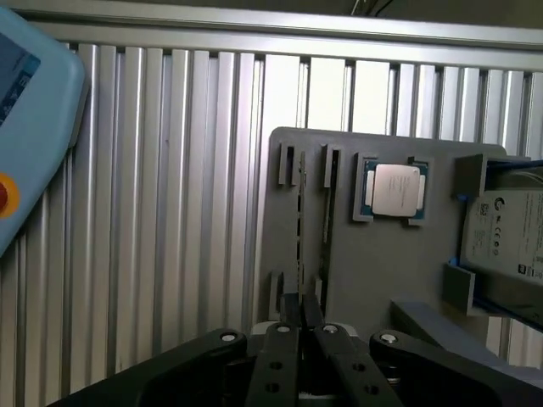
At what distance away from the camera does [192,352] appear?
92mm

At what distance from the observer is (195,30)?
0.29 m

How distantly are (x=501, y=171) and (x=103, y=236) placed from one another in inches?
12.82

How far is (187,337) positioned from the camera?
0.969 feet

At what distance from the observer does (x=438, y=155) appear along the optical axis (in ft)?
0.94

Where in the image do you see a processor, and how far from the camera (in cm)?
(394,187), 27.4 cm

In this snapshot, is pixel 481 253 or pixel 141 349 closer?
pixel 481 253

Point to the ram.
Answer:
(299, 230)

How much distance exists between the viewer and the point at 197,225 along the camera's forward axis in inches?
11.53

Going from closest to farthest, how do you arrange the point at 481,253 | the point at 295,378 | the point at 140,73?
the point at 295,378 → the point at 481,253 → the point at 140,73

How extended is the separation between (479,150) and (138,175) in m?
0.30

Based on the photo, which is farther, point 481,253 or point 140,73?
point 140,73

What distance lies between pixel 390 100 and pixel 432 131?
0.05 metres

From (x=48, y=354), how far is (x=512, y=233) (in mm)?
388

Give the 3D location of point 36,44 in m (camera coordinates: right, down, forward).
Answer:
(-0.175, -0.121, 0.246)

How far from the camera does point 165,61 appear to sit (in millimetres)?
291

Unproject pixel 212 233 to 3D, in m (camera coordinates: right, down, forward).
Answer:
(-0.051, 0.023, 0.293)

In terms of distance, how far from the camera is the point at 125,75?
0.29m

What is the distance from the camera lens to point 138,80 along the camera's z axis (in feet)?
0.94
